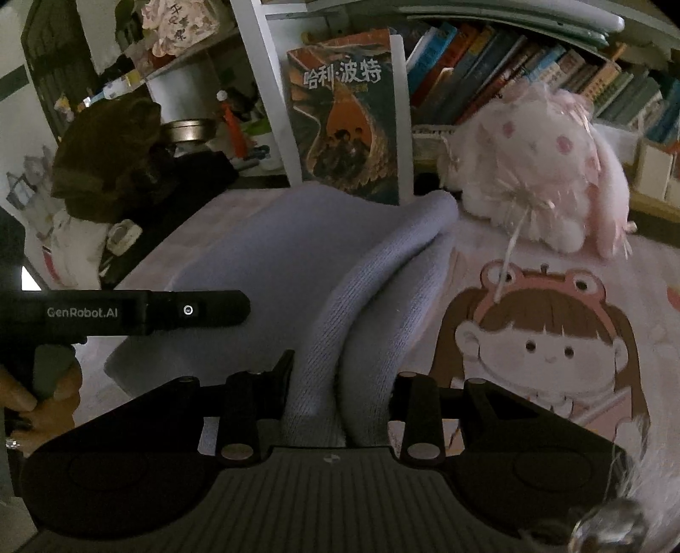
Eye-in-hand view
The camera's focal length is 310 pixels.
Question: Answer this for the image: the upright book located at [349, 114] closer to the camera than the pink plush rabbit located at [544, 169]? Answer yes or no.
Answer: no

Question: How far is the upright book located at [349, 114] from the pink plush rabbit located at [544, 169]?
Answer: They're about 0.243 m apart.

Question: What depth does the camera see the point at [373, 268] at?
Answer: Depth: 0.112 m.

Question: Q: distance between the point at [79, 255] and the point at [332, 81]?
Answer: Around 0.558 m.

